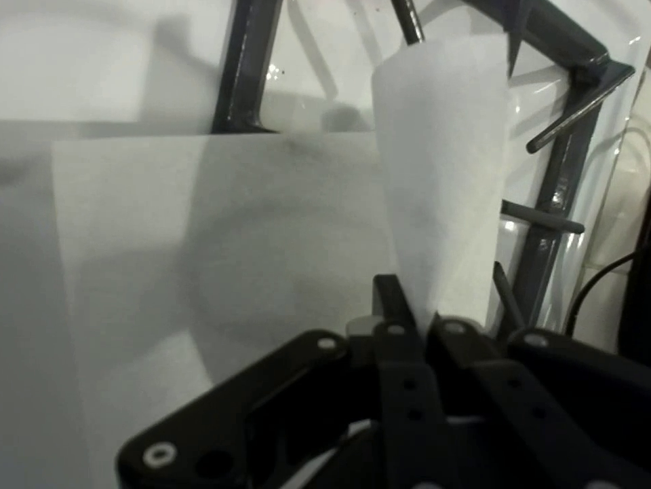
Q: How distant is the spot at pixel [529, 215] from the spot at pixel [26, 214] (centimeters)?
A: 27.5 centimeters
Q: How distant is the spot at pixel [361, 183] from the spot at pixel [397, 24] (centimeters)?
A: 8.0 centimeters
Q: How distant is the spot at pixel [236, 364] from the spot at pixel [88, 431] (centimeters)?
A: 5.9 centimeters
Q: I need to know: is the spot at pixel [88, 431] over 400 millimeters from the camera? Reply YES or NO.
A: NO
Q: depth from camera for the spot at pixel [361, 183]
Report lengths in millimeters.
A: 212 millimeters
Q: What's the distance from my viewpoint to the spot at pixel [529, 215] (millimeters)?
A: 317 millimeters
